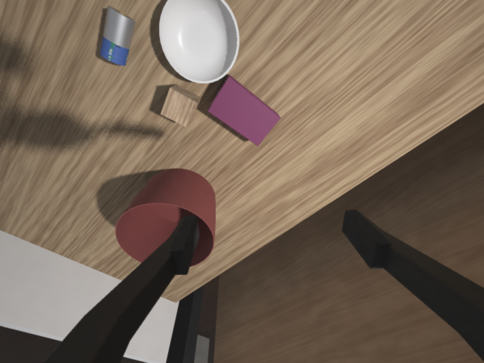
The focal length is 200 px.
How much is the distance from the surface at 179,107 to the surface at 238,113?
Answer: 9.3 cm
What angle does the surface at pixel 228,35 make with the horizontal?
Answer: 42 degrees
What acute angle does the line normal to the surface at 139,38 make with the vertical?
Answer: 0 degrees
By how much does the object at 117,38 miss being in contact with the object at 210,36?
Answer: 3.8 cm
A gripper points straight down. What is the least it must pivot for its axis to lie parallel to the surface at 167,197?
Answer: 1 degree
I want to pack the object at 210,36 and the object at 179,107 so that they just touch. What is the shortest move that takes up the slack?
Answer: 2.0 cm
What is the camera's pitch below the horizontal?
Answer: 58 degrees
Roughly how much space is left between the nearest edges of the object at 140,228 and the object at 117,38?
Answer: 18.6 cm
